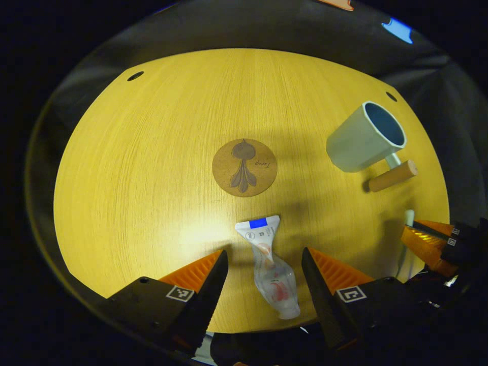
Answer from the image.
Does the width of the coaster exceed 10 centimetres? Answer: no
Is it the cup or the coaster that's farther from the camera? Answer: the coaster
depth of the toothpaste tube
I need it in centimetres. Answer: 14.4 centimetres
